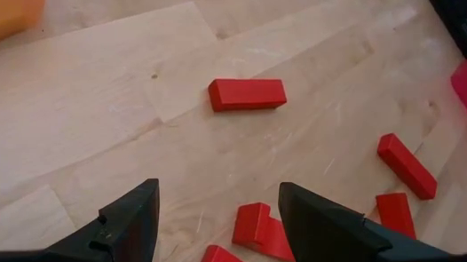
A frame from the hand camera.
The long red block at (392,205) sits 29.0 centimetres from the gripper's fingertips.
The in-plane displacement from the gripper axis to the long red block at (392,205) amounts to 20.4 centimetres right and 11.0 centimetres down.
